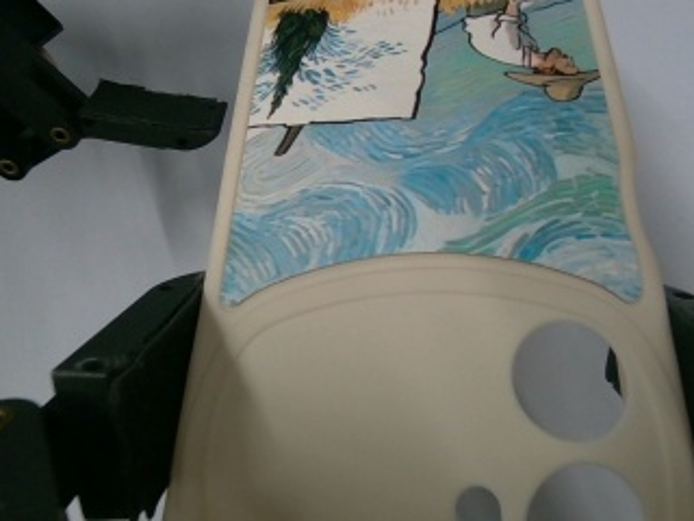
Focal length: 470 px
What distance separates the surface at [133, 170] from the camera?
approximately 222 mm
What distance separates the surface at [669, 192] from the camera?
approximately 156 mm
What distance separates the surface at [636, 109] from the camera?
approximately 168 mm
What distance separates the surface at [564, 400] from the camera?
approximately 142 mm
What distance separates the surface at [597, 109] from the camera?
approximately 77 mm
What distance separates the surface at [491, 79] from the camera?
approximately 82 mm
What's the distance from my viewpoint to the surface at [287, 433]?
approximately 67 mm
